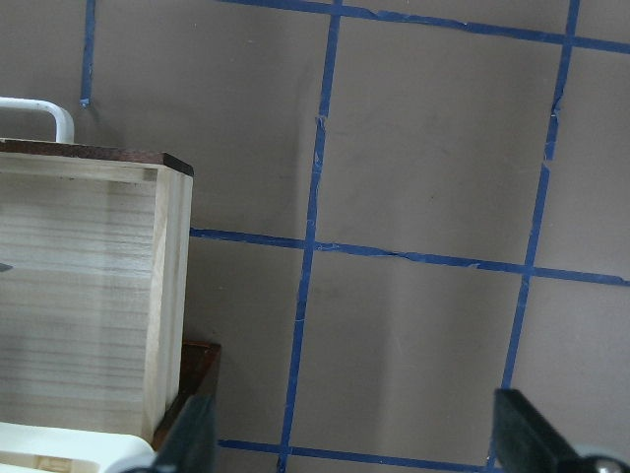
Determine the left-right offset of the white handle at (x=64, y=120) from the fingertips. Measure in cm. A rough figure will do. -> Left: 20 cm.
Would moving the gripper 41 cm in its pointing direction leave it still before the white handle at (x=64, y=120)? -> Nope.
